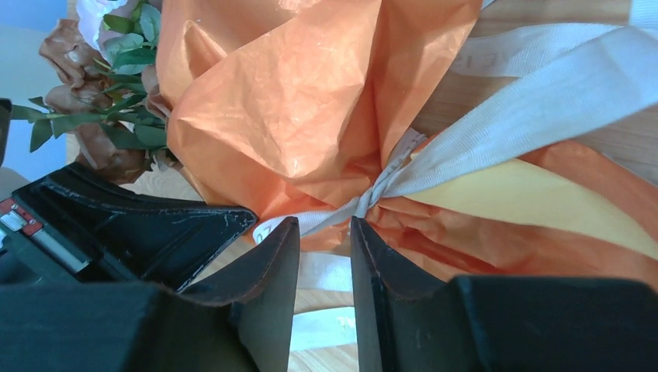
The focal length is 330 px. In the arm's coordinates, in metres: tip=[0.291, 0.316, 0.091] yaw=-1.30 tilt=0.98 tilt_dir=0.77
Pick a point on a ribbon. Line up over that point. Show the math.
Ribbon: at (505, 101)
Going straight down, the gripper lands at: (338, 218)
Gap right in the image ≈ 0.073 m
Gap up in the image ≈ 0.050 m
Image right, in the arm's axes = (cos(yaw), sin(yaw)) = (cos(-1.30), sin(-1.30)) = (0.267, -0.964)
Image up, in the arm's axes = (-sin(yaw), cos(yaw)) = (0.964, 0.267)
Move = gap right × image right + gap up × image up = 0.073 × (0.267, -0.964) + 0.050 × (0.964, 0.267) = (0.068, -0.057) m
New position = tip + move = (0.291, 0.316) + (0.068, -0.057) = (0.359, 0.259) m
Length of the move = √(0.068² + (-0.057)²) = 0.089 m
Lined up to begin with (within 0.02 m)? 0.089 ≥ 0.02, so no
